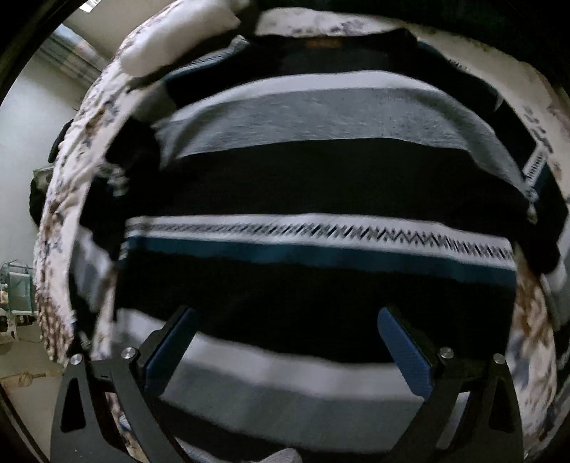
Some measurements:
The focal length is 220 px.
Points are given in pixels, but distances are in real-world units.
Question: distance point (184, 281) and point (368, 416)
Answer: About 8.0 inches.

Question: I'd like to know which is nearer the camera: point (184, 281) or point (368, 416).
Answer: Point (368, 416).

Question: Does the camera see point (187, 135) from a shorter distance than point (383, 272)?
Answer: No.

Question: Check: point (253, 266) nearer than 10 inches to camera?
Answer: Yes.

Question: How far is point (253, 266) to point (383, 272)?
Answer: About 3.9 inches.

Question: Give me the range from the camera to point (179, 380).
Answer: About 6.7 inches.

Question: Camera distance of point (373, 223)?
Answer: About 6.0 inches.

